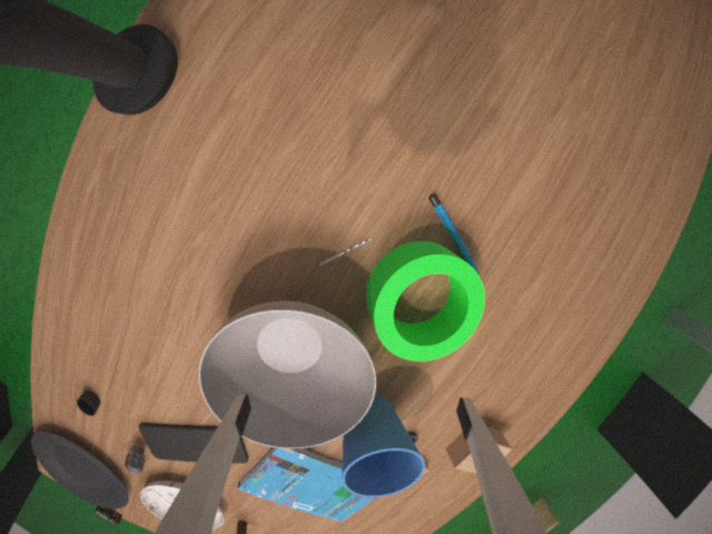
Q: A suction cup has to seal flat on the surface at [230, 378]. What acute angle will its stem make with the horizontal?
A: About 34°
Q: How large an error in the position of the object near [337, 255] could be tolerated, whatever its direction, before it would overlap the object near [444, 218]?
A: About 6.9cm
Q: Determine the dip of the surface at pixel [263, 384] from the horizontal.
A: About 45°
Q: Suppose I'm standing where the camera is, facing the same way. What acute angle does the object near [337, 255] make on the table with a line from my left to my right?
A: About 25°
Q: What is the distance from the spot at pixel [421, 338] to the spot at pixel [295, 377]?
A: About 14.5cm
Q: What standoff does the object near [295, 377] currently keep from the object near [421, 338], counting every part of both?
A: About 1.8cm
